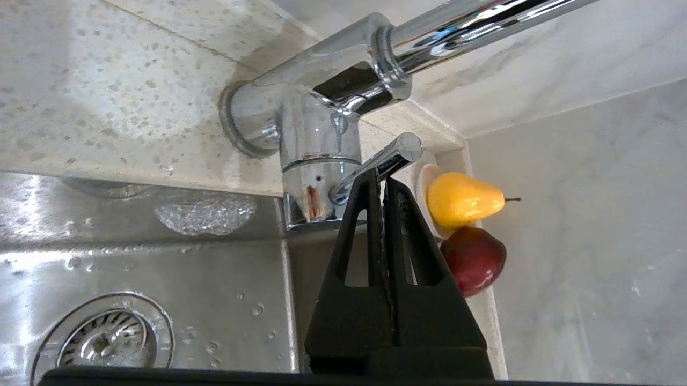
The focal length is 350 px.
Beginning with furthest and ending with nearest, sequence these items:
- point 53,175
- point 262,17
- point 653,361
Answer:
point 653,361
point 262,17
point 53,175

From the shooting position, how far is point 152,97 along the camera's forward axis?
20.5 centimetres

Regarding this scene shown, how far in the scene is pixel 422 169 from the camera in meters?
0.51

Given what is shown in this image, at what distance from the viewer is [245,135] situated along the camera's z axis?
10.05 inches

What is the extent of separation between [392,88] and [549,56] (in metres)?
0.22

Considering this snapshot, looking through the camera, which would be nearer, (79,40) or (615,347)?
(79,40)

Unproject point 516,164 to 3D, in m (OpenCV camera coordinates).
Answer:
(0.253, -0.048, 0.515)

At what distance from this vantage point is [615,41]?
0.32 m

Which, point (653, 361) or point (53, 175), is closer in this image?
point (53, 175)

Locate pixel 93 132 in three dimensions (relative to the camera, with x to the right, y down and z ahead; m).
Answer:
(-0.127, -0.032, 0.175)

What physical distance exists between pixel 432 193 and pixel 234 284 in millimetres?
302

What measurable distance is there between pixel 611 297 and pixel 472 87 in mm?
317

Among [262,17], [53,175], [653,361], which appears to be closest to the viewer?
[53,175]

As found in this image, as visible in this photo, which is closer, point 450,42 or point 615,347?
point 450,42

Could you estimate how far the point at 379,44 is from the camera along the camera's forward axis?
0.653ft

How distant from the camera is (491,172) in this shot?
21.04 inches

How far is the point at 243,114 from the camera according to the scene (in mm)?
250

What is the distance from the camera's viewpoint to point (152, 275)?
0.40 m

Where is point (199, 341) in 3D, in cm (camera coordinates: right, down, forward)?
(-17.9, 17.8, 42.8)

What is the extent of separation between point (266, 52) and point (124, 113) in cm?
11.0

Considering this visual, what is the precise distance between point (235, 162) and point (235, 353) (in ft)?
1.07

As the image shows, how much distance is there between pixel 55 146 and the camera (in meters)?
0.16

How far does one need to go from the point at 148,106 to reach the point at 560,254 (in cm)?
50.2
